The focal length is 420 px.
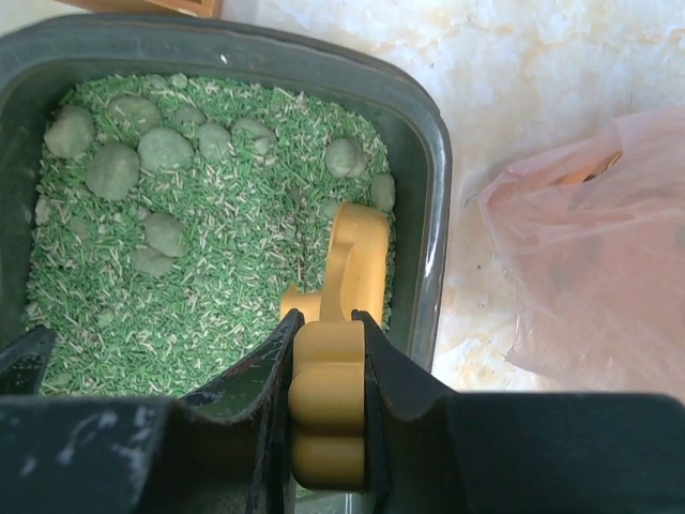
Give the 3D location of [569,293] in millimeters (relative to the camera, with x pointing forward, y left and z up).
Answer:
(220, -120, -18)

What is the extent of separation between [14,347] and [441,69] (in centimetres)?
31.8

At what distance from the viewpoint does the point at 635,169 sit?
0.241 m

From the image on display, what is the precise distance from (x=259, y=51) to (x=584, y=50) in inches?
11.93

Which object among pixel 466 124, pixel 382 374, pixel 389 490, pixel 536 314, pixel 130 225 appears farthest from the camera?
pixel 466 124

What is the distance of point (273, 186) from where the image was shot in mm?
270

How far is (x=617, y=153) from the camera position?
10.82 inches

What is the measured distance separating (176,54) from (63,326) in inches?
7.11

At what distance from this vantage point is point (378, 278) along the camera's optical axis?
230 mm

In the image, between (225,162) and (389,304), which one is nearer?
(225,162)

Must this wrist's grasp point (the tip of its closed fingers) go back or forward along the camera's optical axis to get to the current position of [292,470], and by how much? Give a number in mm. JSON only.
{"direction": "back", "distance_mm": 58}

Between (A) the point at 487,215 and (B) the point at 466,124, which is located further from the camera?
(B) the point at 466,124

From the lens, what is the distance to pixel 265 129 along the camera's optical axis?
10.53 inches

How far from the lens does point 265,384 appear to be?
8.2cm

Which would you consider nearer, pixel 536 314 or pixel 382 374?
pixel 382 374

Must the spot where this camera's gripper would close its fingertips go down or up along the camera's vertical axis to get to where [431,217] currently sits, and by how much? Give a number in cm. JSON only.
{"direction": "up", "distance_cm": 4.3}

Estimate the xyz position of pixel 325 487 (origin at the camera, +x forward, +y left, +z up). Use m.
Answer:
(0.091, 0.004, -0.050)

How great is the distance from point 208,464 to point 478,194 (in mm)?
336

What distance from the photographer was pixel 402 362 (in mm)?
96

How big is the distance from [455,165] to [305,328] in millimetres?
264

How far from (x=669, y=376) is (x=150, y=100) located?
1.020 ft

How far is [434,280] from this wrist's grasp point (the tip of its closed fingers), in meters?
0.102

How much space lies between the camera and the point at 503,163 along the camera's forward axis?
1.135 ft

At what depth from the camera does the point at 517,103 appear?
34.0 cm

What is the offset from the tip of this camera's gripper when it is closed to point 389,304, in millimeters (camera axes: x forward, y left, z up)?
(164, -38, -13)

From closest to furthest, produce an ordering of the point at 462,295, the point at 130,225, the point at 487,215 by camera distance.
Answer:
the point at 130,225, the point at 487,215, the point at 462,295

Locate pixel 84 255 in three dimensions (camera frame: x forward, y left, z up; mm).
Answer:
(251, 156, 3)
